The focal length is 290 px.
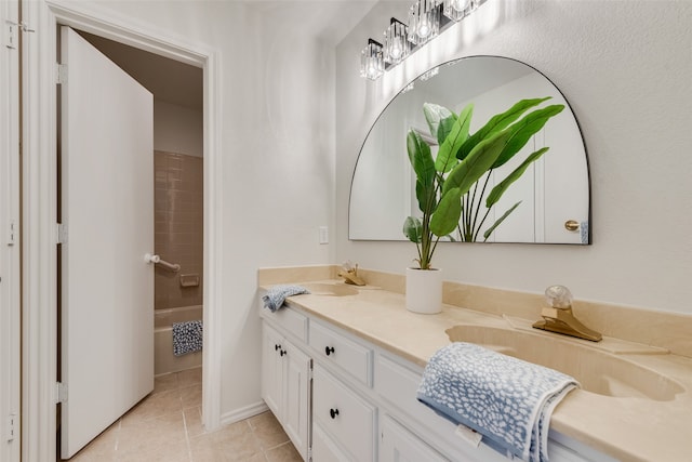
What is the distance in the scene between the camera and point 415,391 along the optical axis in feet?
2.38

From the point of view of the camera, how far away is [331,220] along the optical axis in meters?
2.04

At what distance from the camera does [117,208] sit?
1.64 metres

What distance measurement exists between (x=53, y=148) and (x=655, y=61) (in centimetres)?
226

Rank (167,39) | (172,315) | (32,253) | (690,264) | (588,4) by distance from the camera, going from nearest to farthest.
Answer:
(690,264) → (588,4) → (32,253) → (167,39) → (172,315)

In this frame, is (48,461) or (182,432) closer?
(48,461)

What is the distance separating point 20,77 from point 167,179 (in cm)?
166

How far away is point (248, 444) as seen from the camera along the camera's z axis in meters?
1.48

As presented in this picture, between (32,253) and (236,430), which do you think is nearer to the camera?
(32,253)

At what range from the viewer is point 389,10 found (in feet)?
5.19

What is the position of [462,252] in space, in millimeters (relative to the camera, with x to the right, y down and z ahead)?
(497, 92, 1219)

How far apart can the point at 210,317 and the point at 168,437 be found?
64cm

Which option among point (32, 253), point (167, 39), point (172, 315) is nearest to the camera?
point (32, 253)

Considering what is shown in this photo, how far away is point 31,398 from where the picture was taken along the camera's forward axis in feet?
4.09

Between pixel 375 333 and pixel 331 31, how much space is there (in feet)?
6.41

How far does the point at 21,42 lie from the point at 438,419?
211 cm

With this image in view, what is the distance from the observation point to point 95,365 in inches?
59.3

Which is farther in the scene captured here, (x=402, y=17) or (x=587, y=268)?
(x=402, y=17)

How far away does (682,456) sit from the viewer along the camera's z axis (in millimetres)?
373

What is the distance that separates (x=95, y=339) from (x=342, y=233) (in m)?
1.48

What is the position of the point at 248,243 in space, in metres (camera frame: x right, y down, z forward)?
(-0.59, 0.08, 1.71)

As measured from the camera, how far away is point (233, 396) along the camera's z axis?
5.47 ft

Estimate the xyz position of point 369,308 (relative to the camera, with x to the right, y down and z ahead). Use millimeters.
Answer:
(95, 319, 1167)
